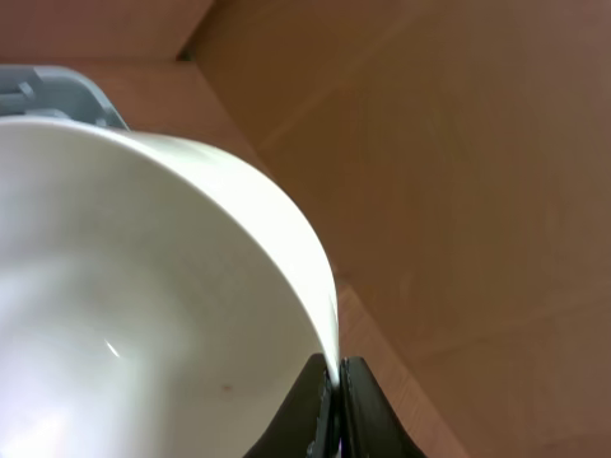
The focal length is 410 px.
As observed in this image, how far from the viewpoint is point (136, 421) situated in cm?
14.3

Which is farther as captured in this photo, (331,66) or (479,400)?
(479,400)

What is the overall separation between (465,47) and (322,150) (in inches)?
8.31

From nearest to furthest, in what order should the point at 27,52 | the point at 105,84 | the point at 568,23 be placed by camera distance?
the point at 568,23
the point at 27,52
the point at 105,84

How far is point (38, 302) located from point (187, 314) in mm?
46

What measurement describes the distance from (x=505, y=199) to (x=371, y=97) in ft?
0.65

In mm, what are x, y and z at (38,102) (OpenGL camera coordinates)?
(-206, 98, -332)

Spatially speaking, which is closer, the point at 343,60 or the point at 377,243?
the point at 343,60

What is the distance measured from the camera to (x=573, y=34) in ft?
1.22

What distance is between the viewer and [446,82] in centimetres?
44.3

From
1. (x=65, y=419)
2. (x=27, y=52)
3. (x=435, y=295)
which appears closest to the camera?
(x=65, y=419)

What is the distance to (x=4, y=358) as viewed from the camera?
132mm

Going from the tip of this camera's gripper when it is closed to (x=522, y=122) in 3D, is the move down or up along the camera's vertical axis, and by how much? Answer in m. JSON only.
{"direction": "up", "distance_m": 0.147}

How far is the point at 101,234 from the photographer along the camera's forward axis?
0.14m

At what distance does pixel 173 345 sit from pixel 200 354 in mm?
10

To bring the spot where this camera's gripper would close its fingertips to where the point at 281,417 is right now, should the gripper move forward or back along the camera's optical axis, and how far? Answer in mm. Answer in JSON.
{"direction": "back", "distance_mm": 30}

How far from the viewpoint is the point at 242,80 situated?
57.4cm

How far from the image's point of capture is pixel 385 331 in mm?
592

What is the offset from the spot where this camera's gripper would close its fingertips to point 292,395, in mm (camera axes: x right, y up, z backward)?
(-9, 5, 22)

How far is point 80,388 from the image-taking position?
0.467 feet

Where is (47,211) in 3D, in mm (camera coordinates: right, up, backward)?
(-75, 5, -125)

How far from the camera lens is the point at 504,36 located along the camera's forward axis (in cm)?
40.2

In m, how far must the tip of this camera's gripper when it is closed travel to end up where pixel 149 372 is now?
0.09

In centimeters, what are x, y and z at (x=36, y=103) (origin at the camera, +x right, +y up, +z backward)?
(-20.8, 9.7, -33.2)

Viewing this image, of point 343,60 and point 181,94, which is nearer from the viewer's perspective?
point 343,60

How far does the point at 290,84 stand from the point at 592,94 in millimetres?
343

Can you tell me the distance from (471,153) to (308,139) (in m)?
0.21
